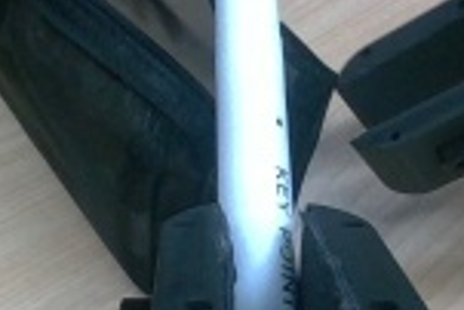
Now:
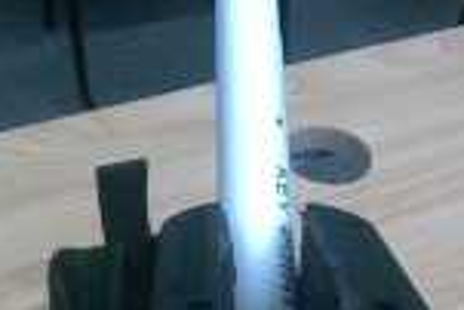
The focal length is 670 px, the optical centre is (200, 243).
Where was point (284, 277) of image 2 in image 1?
on the gripper
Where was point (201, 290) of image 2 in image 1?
on the gripper
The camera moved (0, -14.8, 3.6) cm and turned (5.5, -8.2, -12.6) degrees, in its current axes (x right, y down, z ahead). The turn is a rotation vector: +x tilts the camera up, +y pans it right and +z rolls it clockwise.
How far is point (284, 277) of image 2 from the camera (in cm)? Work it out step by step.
In image 1: it moves with the camera, so can't triangulate
Estimated depth: about 10.0 cm
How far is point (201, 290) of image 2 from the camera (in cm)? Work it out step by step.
In image 1: it moves with the camera, so can't triangulate
Estimated depth: about 8.0 cm
